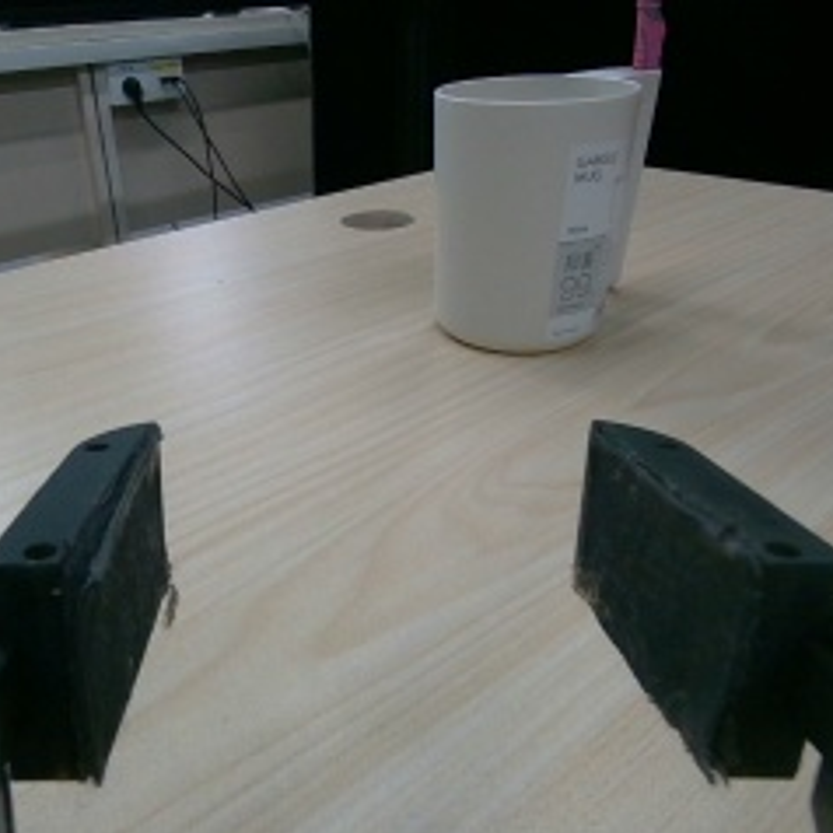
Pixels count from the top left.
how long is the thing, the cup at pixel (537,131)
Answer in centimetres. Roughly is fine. 11cm
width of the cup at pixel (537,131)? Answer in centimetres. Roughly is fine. 7cm
